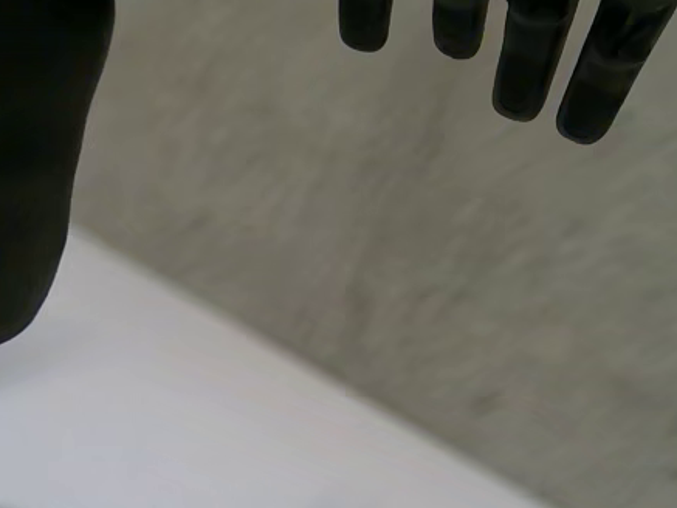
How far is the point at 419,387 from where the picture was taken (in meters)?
0.697

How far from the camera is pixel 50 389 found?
0.421 metres

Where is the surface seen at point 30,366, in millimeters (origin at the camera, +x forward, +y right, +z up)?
(427, -217, -79)

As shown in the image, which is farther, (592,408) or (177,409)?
(592,408)

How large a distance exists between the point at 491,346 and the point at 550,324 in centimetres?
6.7

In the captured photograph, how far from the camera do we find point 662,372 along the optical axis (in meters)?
0.621

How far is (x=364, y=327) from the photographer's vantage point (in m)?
0.716

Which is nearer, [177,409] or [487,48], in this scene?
[177,409]

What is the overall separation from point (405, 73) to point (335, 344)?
30.2cm

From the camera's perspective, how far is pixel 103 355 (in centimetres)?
46.3

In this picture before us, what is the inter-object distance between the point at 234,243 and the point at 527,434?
1.318 feet

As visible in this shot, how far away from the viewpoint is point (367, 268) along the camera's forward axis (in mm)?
705

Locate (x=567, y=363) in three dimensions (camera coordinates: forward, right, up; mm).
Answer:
(650, 246, -117)

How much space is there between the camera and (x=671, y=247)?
599 mm

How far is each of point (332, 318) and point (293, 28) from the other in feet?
1.085

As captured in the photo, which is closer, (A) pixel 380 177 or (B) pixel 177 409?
(B) pixel 177 409

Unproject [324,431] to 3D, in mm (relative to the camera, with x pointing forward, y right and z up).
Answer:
(532, -12, -156)

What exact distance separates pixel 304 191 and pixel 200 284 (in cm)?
16.6

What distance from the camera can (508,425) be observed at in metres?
0.681

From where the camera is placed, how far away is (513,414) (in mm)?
678

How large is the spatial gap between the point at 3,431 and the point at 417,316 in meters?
0.436
